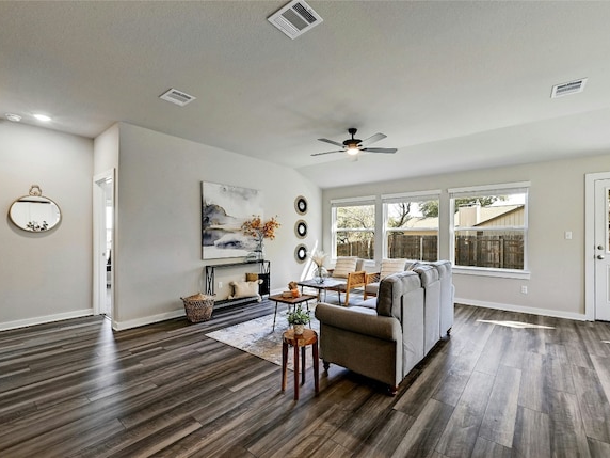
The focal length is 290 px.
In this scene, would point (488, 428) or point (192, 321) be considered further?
point (192, 321)

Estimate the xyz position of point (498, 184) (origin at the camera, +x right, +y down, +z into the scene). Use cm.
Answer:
(343, -79, 491)

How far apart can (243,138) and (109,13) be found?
2.60 meters

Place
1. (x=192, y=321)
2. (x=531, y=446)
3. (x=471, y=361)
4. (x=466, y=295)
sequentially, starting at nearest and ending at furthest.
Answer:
1. (x=531, y=446)
2. (x=471, y=361)
3. (x=192, y=321)
4. (x=466, y=295)

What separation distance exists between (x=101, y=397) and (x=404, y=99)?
400 centimetres

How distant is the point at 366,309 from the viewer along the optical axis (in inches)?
108

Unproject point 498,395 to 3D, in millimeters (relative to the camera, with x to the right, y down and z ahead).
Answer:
(1616, 1385, 2313)

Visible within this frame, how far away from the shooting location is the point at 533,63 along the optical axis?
239 centimetres

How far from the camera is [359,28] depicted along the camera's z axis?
6.82 ft

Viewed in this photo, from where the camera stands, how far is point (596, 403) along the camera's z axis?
85.3 inches

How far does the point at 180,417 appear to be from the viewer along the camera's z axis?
7.03 ft

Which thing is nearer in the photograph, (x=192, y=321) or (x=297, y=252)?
(x=192, y=321)

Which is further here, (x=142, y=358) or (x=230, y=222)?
(x=230, y=222)

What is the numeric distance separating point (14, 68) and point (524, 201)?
22.3 ft

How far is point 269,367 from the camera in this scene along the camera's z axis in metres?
2.88

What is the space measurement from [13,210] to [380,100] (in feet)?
16.6

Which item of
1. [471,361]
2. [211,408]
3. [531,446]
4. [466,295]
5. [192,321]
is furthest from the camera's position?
[466,295]

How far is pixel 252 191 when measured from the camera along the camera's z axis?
5.67 meters

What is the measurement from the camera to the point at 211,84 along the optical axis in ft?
9.76

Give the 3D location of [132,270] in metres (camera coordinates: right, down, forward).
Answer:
(-2.40, 0.58, 4.15)

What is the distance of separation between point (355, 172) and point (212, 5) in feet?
15.3

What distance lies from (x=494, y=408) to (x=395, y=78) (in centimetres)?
294

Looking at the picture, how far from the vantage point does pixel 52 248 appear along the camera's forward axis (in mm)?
4453
